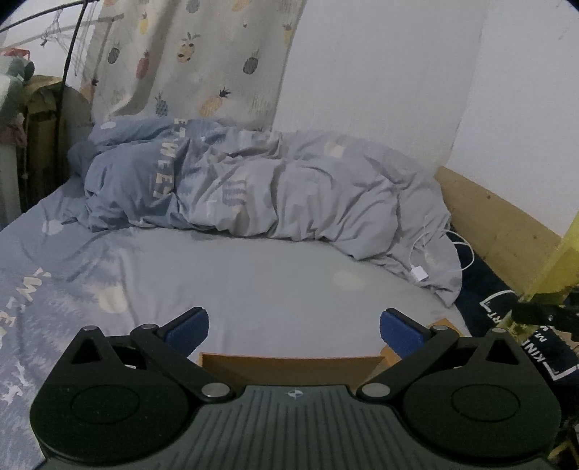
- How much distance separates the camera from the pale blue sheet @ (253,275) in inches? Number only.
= 27.0
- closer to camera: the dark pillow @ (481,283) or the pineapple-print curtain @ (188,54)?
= dark pillow
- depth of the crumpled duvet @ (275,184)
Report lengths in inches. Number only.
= 35.7
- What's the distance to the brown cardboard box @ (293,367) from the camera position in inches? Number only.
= 14.2
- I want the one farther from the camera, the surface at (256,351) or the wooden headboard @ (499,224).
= wooden headboard @ (499,224)
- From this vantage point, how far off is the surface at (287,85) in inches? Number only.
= 44.0
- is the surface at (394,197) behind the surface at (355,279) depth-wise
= Yes.
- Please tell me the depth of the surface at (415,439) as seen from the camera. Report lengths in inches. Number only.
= 1.6
